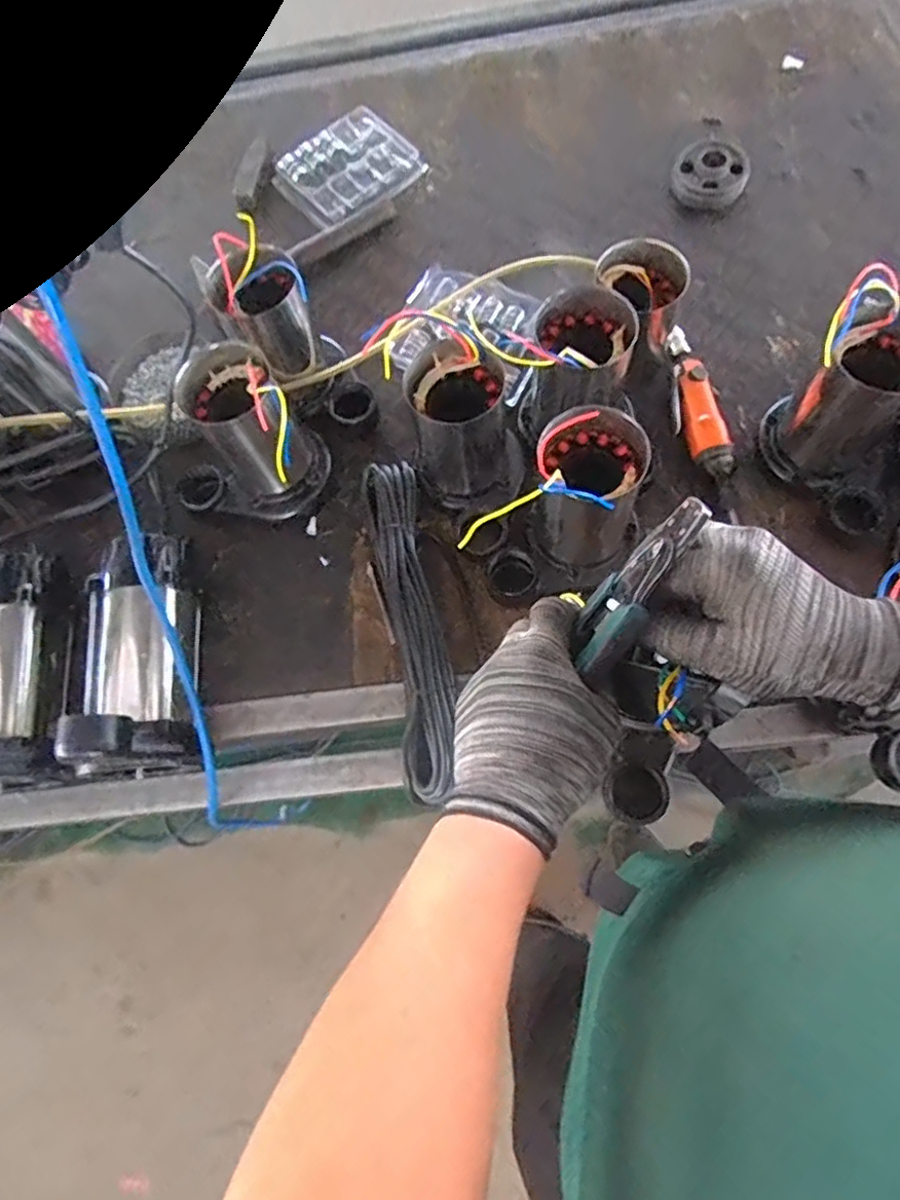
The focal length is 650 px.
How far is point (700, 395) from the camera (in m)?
0.712
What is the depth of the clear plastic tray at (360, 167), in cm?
90.4
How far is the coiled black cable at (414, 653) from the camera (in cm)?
66.5
